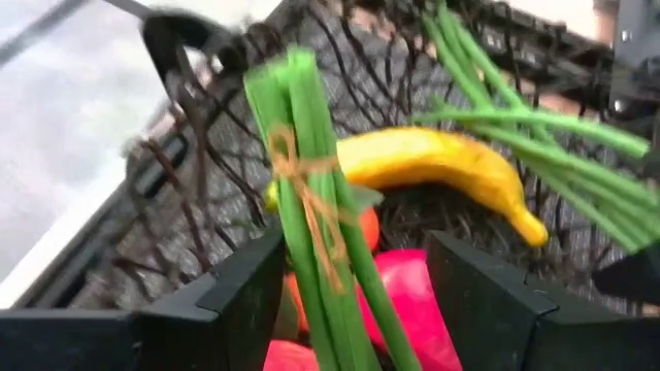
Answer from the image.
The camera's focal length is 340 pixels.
Q1. Does the yellow banana at x=404, y=155 lie within 1.7 centimetres of the gripper's line of approach? Write 1 for yes and 0 for no.
A1. 0

Q2. Does the yellow banana at x=404, y=155 need to move down or up in the image so that it reaches the glossy red fruit at x=399, y=263?
A2. down

Q3. In this photo, is the gripper on the right or the left side of the glossy red fruit at x=399, y=263?
A3. left

